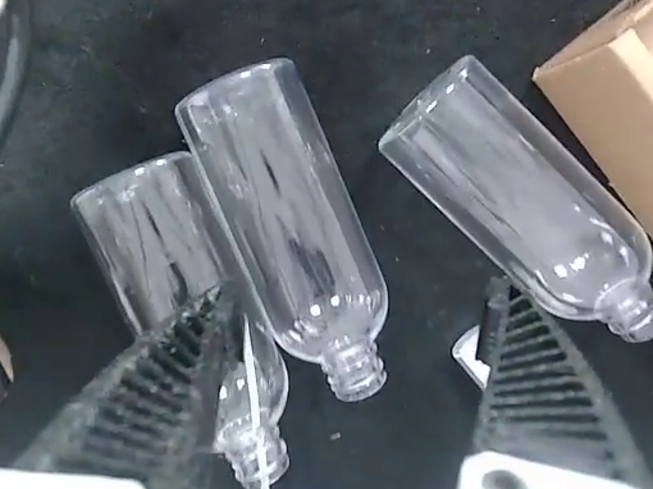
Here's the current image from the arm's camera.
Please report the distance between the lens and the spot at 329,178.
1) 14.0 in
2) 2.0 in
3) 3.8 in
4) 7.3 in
4

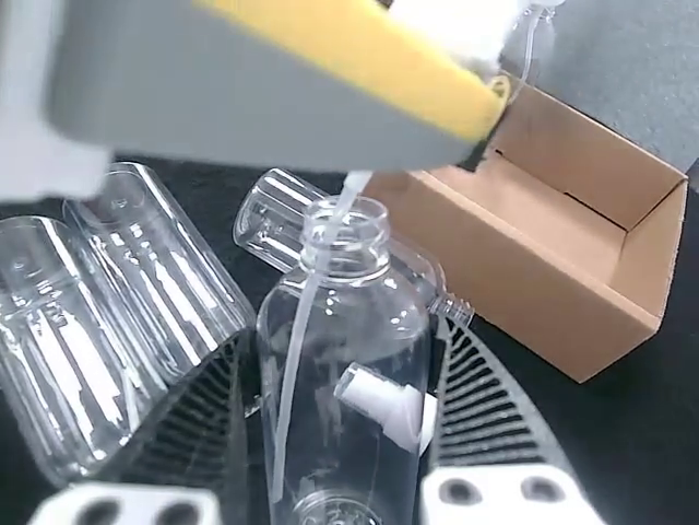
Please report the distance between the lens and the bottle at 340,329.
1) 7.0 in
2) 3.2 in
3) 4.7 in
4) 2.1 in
3

